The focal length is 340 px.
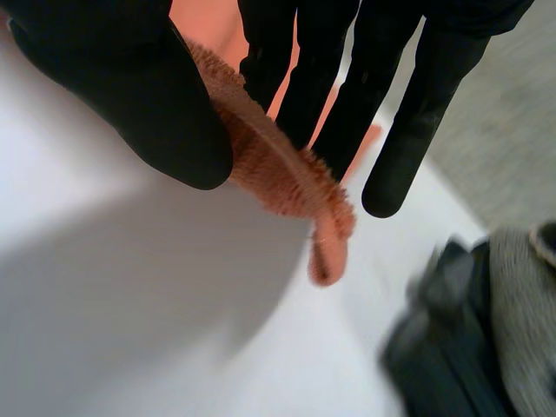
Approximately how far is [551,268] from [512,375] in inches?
3.90

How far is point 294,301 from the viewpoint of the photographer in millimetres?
220

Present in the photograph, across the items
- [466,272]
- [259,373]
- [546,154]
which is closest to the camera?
[259,373]

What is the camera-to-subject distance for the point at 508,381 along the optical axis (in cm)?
18.1

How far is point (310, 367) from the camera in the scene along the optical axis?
0.199 metres

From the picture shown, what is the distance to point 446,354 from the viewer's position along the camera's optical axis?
0.195 m

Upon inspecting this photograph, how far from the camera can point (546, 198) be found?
53.7cm

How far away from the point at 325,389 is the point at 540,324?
0.125 m

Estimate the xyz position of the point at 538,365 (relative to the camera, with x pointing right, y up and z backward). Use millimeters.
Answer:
(136, -82, -175)

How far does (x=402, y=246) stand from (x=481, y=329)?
0.461 feet

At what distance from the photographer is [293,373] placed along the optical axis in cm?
19.1

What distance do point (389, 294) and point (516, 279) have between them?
0.293ft

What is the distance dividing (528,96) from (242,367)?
56.7 cm

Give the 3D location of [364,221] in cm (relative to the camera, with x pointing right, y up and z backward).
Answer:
(8.6, -1.5, -33.0)

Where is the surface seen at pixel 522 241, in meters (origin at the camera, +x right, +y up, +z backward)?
(0.207, -0.030, -0.283)

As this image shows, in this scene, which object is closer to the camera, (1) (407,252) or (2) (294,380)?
(2) (294,380)

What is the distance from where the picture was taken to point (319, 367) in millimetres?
202

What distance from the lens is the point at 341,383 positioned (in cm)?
20.5

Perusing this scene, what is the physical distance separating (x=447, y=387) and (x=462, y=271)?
0.343ft

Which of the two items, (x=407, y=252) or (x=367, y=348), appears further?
(x=407, y=252)

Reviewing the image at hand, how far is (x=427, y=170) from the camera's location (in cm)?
56.8

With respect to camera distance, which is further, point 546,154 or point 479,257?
point 546,154

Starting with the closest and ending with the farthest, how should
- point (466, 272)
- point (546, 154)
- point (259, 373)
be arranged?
point (259, 373), point (466, 272), point (546, 154)
